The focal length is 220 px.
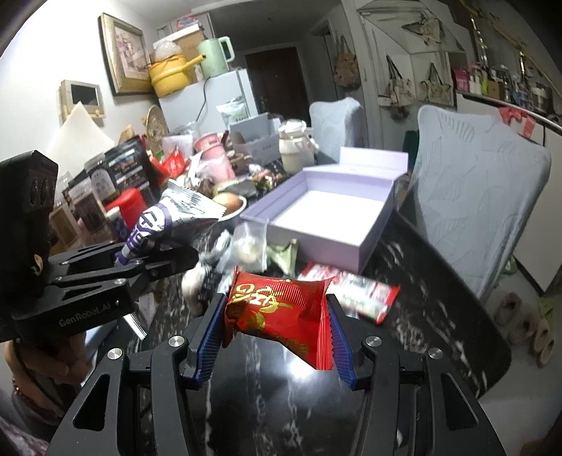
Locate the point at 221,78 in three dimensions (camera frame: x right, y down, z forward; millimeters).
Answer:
(-304, -795, 939)

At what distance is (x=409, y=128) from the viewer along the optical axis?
5.937 feet

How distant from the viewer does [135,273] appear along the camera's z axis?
0.351 ft

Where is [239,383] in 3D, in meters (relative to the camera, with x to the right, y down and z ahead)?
(-0.046, 0.171, 0.195)

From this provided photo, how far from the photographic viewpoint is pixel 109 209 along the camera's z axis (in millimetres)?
357

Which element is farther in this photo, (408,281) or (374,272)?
(374,272)

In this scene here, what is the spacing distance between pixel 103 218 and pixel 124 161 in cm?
19.3

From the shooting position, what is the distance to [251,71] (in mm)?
3106

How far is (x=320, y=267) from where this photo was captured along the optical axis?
1.030 feet

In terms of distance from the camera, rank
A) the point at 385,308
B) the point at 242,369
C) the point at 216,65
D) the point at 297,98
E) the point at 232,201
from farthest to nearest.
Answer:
the point at 297,98 > the point at 216,65 > the point at 232,201 > the point at 385,308 > the point at 242,369

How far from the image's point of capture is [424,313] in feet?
0.705

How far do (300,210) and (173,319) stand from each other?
0.324m

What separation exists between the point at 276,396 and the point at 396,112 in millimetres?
2305

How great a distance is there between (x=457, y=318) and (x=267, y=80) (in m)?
4.101

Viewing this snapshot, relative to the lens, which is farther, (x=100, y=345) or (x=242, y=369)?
(x=100, y=345)

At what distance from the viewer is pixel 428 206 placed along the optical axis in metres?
0.523

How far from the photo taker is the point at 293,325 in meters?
0.094

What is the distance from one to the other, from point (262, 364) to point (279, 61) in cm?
418.0

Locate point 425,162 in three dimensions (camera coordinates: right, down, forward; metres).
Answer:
(0.427, -0.200, 0.531)

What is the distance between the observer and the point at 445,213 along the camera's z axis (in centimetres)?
46.1

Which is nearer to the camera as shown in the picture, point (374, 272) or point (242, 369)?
point (242, 369)

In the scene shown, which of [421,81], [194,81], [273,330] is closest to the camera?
[273,330]

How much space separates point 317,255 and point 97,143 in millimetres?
754
